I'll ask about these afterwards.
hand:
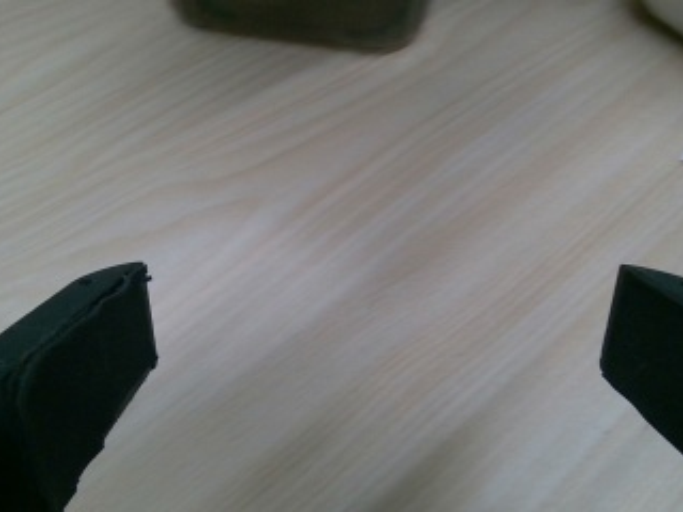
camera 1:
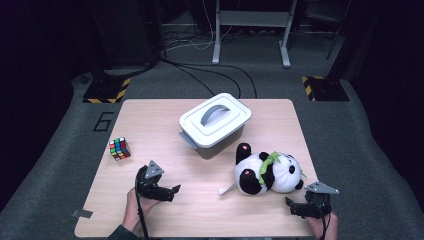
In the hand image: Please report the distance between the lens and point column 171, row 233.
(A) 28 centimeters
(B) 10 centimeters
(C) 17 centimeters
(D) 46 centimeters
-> (C)
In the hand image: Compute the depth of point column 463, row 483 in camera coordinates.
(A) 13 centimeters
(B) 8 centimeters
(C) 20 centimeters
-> (A)
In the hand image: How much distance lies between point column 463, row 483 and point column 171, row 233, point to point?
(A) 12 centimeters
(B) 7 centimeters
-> (A)
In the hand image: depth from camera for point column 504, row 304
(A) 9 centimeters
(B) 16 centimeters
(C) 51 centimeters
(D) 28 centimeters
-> (B)
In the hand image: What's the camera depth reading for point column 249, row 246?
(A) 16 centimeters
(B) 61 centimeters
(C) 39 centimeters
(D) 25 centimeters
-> (A)
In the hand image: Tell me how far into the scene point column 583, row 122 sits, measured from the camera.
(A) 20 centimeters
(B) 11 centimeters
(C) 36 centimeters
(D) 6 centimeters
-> (A)
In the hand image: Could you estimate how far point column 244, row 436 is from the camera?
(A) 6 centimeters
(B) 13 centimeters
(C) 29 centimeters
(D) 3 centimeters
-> (B)
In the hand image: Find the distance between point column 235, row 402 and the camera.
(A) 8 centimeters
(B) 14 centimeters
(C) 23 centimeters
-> (B)
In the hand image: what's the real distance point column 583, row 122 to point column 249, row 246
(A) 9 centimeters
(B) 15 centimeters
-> (B)
